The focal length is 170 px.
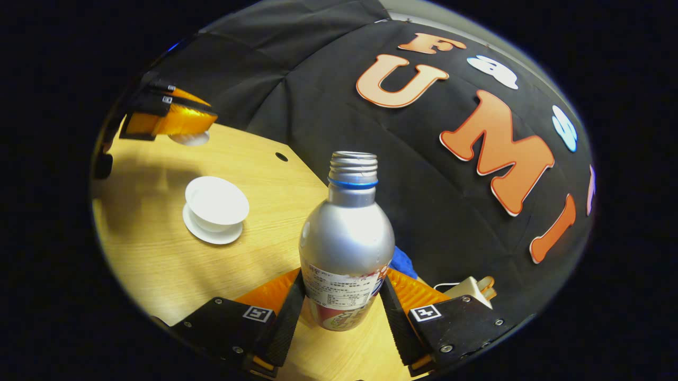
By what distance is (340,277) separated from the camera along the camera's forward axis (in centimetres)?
7.7

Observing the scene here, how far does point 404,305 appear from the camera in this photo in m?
0.074

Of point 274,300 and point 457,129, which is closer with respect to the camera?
point 274,300

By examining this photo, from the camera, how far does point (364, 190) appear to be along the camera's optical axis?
82 millimetres

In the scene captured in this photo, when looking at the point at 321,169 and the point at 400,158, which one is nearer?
the point at 400,158

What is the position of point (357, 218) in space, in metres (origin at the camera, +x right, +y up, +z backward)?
(0.008, -0.013, -0.081)

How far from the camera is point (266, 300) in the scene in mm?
78

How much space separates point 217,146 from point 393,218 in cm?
55.2

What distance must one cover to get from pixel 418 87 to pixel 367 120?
208mm

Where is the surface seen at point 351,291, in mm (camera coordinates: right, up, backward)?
(6, -62, -82)

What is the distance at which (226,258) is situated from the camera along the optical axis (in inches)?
6.68

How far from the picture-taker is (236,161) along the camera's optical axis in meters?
0.364

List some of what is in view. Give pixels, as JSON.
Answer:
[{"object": "silver water bottle", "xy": [347, 238]}, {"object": "lid", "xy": [189, 138]}, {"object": "teacup", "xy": [216, 200]}]

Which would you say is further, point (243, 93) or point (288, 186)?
point (243, 93)

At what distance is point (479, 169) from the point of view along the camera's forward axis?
1.040 ft

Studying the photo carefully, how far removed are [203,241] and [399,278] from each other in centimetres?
23.5

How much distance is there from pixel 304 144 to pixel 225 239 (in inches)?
19.50

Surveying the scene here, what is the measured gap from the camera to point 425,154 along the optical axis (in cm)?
39.2
